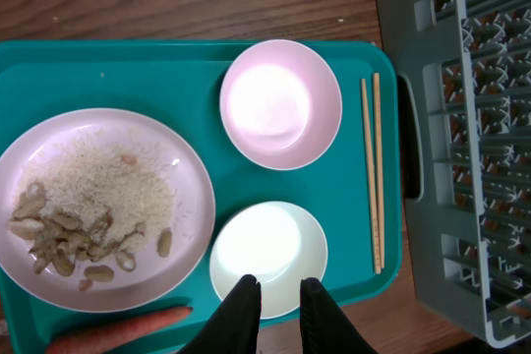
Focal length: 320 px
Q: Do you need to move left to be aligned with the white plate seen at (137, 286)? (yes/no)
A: yes
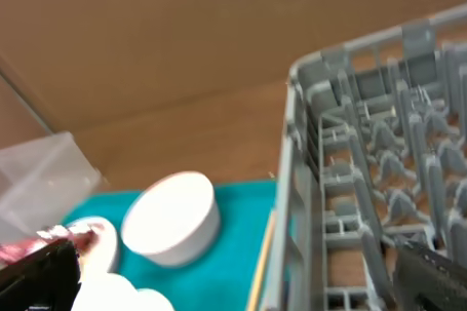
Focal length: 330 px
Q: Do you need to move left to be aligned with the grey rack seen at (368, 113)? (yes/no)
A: no
